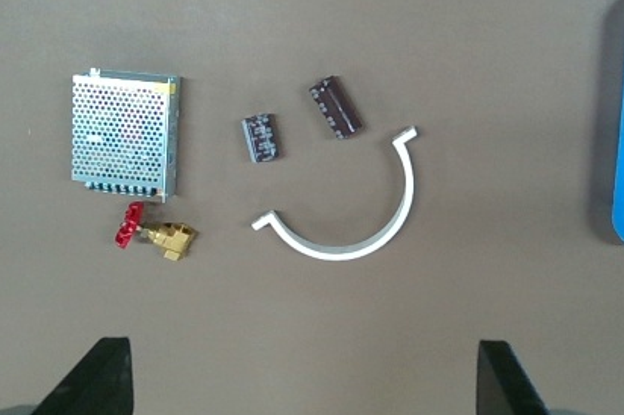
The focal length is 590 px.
**Zoomed in at the top of this image and scrolling down, which of the perforated metal power supply or the white curved bracket comes into view first?**
the perforated metal power supply

**Is it wrong to say that the perforated metal power supply sits right of the white curved bracket from the camera's point of view?**
yes

**In the camera image, which one lacks the other on its left side: the white curved bracket or the perforated metal power supply?**
the perforated metal power supply

**In a Cartesian frame with y pointing up over the image, would subtracting the y of the white curved bracket from the y of the perforated metal power supply give a positive or negative number?**
positive

